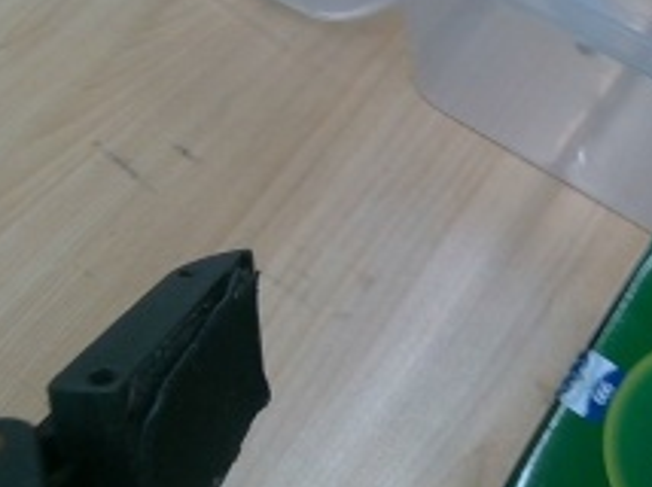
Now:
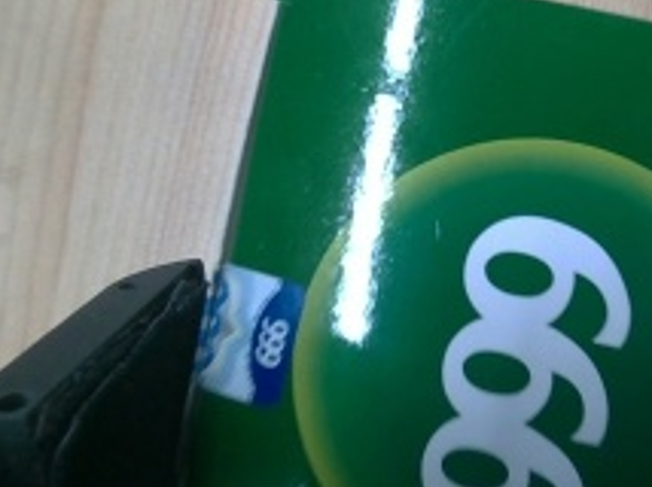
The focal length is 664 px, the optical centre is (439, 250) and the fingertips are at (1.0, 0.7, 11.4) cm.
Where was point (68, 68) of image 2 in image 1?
[427, 235]
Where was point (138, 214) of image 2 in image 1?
[436, 329]
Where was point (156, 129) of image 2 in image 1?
[466, 287]
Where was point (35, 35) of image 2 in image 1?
[416, 212]
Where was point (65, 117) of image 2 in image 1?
[414, 260]
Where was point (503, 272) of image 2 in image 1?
out of view
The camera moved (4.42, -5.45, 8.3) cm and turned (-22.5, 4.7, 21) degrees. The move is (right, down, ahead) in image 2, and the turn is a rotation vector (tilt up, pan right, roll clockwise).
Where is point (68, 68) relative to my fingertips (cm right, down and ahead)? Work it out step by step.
Same point in image 1: (427, 235)
Lens distortion: small
Without the rotation = (427, 235) rotated by (22.5, -4.7, -21) degrees = (313, -21)
Disparity in x = 313 − 68 = 245 px
Pixels from centre = 313 − 439 = -126 px
Depth = (focal length × move right − pixels from centre × move ahead) ÷ disparity = (664 × 4.42 − (-126) × 8.3) ÷ 245 = (2934.88 − (-1045.8)) ÷ 245 = 3980.68 ÷ 245 = 16.2 cm
Right of the camera = (x − centre x) × depth ÷ focal length = (68 − 439) × 16.2 ÷ 664 = -9.1 cm
Down from the camera = (y − centre y) × depth ÷ focal length = (68 − 250) × 16.2 ÷ 664 = -4.4 cm
Offset = (right, down, depth) − fingertips = (-9.1, -4.4, 16.2) − (1.0, 0.7, 11.4) = (-10.1, -5.1, 4.8) cm
If I closed now, would that point be between the fingertips? no
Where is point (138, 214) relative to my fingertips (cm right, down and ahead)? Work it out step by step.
Same point in image 1: (436, 329)
Lens distortion: small
Without the rotation = (436, 329) rotated by (22.5, -4.7, -21) degrees = (362, 75)
Disparity in x = 362 − 138 = 224 px
Pixels from centre = 362 − 439 = -77 px
Depth = (focal length × move right − pixels from centre × move ahead) ÷ disparity = (664 × 4.42 − (-77) × 8.3) ÷ 224 = (2934.88 − (-639.1)) ÷ 224 = 3573.98 ÷ 224 = 16.0 cm
Right of the camera = (x − centre x) × depth ÷ focal length = (138 − 439) × 16.0 ÷ 664 = -7.3 cm
Down from the camera = (y − centre y) × depth ÷ focal length = (214 − 250) × 16.0 ÷ 664 = -0.9 cm
Offset = (right, down, depth) − fingertips = (-7.3, -0.9, 16.0) − (1.0, 0.7, 11.4) = (-8.3, -1.6, 4.6) cm
If I closed now, would that point be between the fingertips? no
